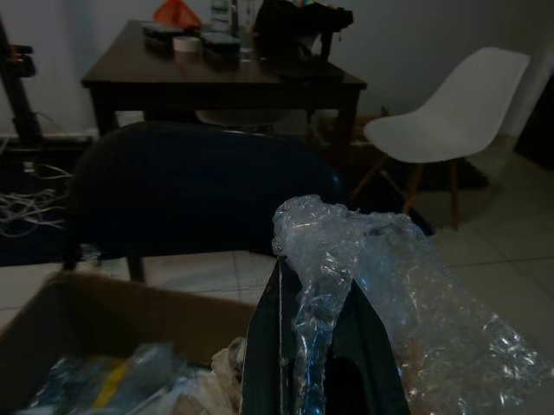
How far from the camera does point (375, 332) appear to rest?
0.071 m

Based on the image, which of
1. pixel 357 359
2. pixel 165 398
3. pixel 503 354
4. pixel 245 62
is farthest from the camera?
pixel 245 62

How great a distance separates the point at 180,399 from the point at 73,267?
0.264 meters

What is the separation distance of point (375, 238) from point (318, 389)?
0.057 m

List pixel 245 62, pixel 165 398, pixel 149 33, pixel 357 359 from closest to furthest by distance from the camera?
pixel 357 359, pixel 165 398, pixel 245 62, pixel 149 33

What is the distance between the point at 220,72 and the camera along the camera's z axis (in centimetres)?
90.4

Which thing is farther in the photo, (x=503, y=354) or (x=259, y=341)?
(x=503, y=354)

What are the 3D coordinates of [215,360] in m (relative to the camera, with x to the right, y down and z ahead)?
(-0.018, 0.046, 0.104)

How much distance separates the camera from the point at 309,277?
0.260 ft

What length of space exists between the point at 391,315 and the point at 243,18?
114.7 centimetres

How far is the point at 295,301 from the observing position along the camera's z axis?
77 mm

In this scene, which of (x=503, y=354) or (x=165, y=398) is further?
(x=165, y=398)

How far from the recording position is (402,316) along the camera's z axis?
0.337 ft

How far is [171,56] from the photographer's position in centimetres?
100.2

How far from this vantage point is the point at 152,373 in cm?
46.4

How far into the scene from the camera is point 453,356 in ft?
0.317

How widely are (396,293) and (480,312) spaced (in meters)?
0.025

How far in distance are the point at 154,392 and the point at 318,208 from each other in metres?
0.465

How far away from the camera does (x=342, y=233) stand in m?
0.094

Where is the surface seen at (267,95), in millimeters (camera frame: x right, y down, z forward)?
(-22, -272, 874)

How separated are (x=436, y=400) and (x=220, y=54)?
1.112 m

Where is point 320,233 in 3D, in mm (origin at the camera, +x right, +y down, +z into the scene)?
(12, 8, 93)

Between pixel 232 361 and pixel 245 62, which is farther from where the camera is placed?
pixel 245 62
